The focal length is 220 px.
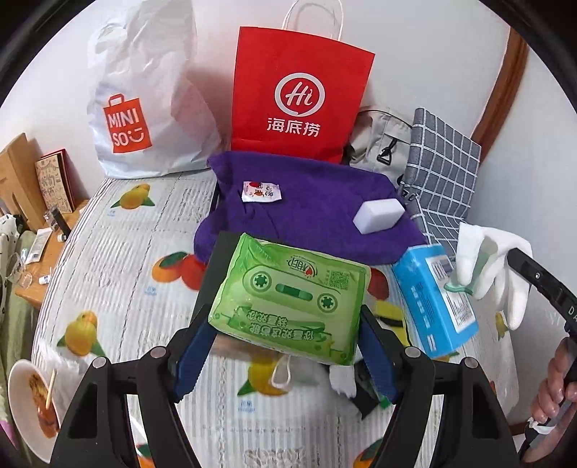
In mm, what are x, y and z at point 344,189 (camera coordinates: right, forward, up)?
(115, 410, 118)

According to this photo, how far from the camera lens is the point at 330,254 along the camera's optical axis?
27.8cm

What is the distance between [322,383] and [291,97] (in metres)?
0.42

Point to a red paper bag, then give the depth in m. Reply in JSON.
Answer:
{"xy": [299, 94], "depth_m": 0.306}

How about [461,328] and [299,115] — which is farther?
[299,115]

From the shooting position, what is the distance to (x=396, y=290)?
0.30m

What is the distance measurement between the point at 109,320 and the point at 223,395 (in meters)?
0.16

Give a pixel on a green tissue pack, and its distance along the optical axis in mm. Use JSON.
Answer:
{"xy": [289, 299], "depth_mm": 99}

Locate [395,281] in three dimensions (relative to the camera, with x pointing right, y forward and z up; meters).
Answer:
(0.170, 0.309, -0.048)

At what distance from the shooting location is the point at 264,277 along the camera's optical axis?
10.3 centimetres

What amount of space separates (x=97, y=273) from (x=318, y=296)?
11.90 inches

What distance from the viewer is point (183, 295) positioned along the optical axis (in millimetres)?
240

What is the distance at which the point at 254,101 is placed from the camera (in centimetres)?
31.6

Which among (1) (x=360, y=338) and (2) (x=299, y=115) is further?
(2) (x=299, y=115)

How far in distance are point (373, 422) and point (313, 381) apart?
0.09 m

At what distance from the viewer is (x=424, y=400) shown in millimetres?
46

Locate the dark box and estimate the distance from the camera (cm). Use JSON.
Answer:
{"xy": [216, 266], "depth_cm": 20.3}

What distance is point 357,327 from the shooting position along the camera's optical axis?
0.10 metres

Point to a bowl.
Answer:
(25, 407)

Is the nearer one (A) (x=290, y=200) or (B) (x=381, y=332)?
(B) (x=381, y=332)

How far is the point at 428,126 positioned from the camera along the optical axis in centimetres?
31.7
